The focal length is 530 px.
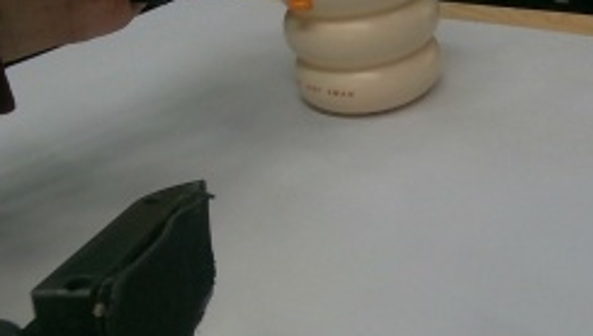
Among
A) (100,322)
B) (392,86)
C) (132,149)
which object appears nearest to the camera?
(100,322)

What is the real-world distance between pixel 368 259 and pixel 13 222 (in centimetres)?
21.5

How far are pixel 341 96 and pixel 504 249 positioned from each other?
15.3 centimetres

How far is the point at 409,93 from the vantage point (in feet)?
1.097

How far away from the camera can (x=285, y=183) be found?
0.301 metres

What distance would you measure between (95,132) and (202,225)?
0.345 metres

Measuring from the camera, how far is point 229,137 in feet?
1.182

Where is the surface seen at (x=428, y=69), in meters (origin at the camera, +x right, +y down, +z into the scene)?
(0.086, -0.064, 0.337)

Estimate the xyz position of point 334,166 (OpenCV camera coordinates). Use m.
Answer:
(0.022, -0.001, 0.304)

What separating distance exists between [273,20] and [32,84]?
23.4 centimetres

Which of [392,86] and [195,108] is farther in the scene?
[195,108]

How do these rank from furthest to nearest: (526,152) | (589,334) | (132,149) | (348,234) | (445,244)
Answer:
(132,149) → (526,152) → (348,234) → (445,244) → (589,334)

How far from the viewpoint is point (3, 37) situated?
0.875 ft

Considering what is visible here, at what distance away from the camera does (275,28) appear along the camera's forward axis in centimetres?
53.3

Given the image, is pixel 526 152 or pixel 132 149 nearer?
pixel 526 152

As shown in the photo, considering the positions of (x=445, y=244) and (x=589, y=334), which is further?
(x=445, y=244)

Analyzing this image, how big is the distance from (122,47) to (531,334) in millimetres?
502

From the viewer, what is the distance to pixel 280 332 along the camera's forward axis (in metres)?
0.213

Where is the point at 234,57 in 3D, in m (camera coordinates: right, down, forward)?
(-0.053, -0.098, 0.484)

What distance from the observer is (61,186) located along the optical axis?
35.0 centimetres

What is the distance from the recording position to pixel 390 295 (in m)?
0.215

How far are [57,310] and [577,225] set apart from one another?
0.721ft

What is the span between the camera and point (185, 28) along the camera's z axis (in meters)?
0.587
